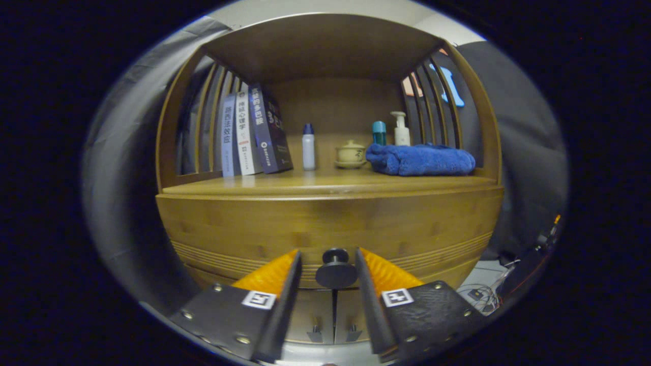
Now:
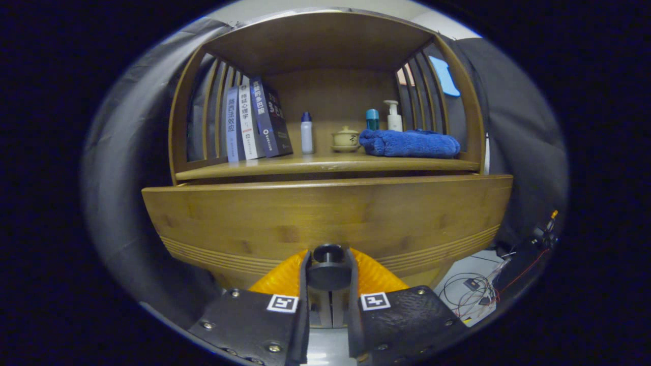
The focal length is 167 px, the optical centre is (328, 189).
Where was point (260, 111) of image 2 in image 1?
[258, 121]
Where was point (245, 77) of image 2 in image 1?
[244, 83]
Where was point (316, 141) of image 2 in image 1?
[318, 155]
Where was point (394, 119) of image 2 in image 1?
[401, 132]
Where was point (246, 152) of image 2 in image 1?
[243, 166]
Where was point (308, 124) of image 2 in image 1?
[310, 137]
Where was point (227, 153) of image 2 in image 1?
[222, 167]
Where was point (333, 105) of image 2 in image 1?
[336, 117]
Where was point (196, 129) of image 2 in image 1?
[192, 139]
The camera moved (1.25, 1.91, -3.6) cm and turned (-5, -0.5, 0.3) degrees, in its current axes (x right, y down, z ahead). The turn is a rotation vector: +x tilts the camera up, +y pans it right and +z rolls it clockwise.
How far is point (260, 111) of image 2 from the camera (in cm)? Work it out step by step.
Same point in image 1: (258, 121)
Lens distortion: too large to triangulate
Estimated depth ~ 34.3 cm
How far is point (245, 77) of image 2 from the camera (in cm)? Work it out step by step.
Same point in image 1: (244, 83)
Lens distortion: too large to triangulate
Estimated depth ~ 40.7 cm
